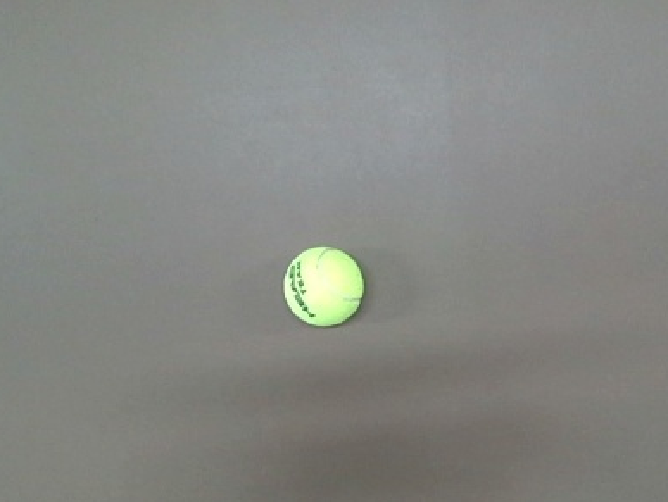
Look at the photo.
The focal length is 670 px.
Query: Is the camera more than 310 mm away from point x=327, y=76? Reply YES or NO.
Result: YES
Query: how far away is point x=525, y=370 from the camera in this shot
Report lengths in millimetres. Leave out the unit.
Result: 589
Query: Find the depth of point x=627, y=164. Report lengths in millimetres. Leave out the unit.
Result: 571
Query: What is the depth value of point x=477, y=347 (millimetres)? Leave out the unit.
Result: 592
